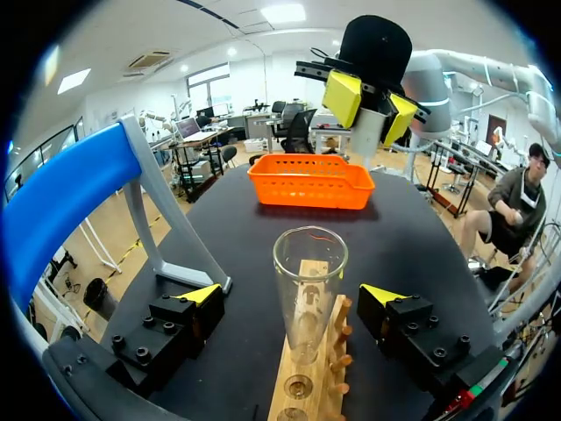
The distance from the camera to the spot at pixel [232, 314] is 9.1 inches.
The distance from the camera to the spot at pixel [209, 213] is 17.3 inches.
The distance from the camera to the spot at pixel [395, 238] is 13.5 inches.
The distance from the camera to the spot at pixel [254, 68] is 149.9 inches.
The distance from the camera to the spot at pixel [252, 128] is 140.8 inches.
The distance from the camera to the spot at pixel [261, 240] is 14.0 inches.
